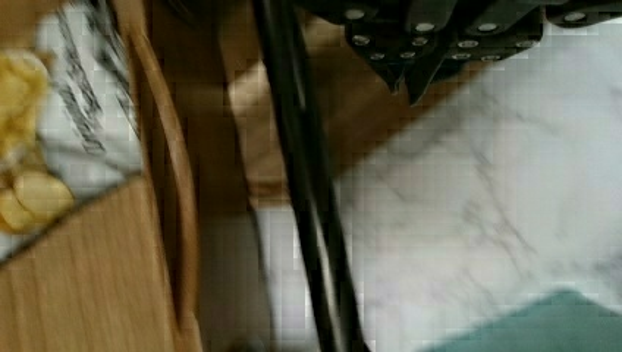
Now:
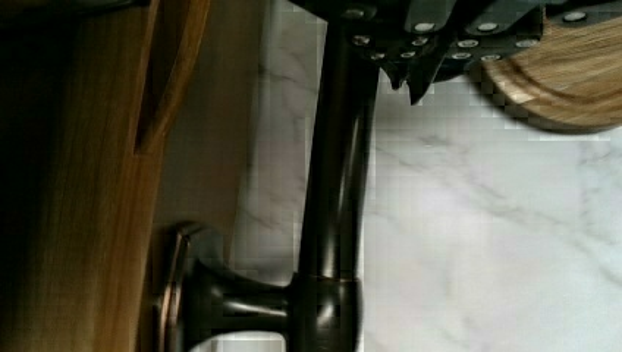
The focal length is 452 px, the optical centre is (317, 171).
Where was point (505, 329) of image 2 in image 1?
out of view
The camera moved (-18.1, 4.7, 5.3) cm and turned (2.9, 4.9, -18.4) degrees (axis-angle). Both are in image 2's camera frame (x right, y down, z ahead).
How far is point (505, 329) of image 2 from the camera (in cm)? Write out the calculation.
Same point in image 1: out of view, so can't triangulate
Depth ≈ 22.9 cm
